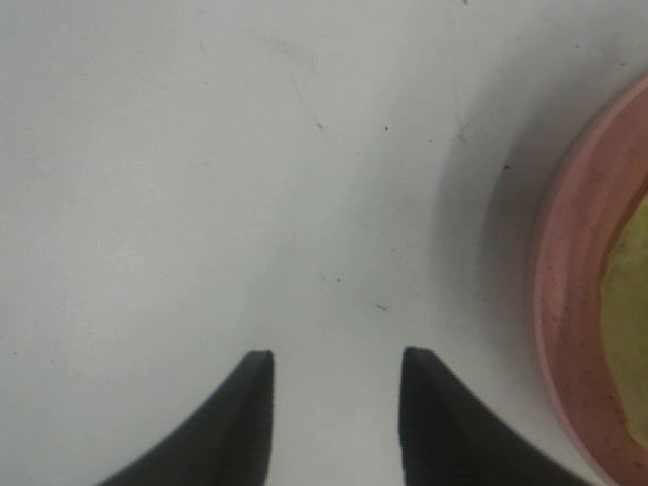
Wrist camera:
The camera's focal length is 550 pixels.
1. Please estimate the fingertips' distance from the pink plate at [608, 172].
Approximately 7.1 in.
